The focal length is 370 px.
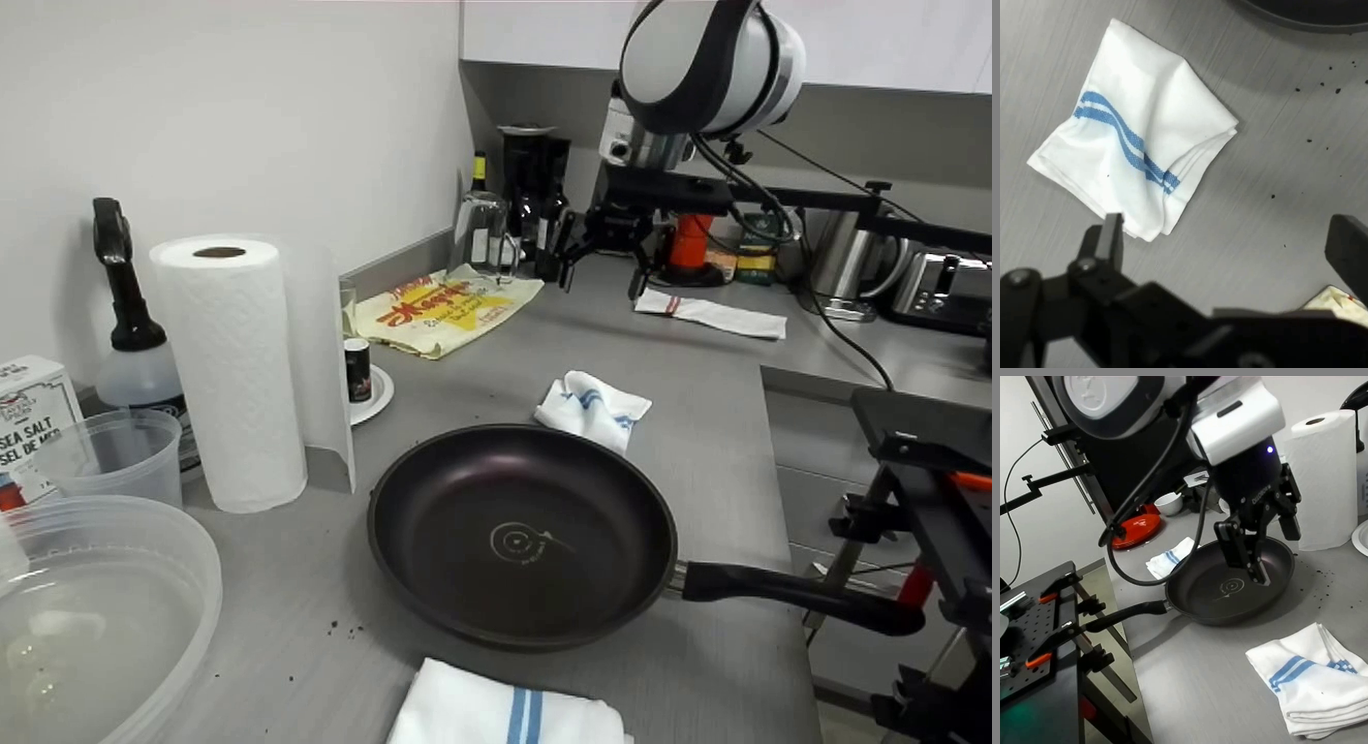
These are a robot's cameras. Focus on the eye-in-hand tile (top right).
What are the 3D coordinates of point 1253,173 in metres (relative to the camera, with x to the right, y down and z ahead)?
(0.069, -0.011, 0.384)

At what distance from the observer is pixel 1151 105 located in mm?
322

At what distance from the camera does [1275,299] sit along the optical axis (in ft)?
1.51

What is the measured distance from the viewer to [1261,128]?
36.6 centimetres

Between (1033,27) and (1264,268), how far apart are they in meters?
0.34

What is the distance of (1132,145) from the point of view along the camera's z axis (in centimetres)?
31.9

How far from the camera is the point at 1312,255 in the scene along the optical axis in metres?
0.44

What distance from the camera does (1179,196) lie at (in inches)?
14.51

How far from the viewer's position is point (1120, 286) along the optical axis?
10.3cm

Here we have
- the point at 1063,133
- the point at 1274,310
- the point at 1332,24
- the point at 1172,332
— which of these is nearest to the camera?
the point at 1172,332

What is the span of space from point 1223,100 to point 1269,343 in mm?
286

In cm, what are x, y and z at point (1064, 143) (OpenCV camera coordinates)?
(-11.0, -3.7, 33.7)

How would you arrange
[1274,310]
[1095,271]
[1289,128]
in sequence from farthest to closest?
1. [1274,310]
2. [1289,128]
3. [1095,271]

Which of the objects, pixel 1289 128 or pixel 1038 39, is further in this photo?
pixel 1289 128

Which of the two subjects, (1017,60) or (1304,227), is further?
(1304,227)

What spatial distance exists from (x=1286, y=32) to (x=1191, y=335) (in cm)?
31.2

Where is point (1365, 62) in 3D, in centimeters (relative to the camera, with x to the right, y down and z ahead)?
(16.2, -11.0, 35.2)

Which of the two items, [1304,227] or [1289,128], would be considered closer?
[1289,128]

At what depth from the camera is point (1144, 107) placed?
1.045 feet

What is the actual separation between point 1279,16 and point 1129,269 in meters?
0.29

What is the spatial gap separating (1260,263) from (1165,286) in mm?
112

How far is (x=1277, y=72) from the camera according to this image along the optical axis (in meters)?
0.35

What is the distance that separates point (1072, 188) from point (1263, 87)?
0.20 m
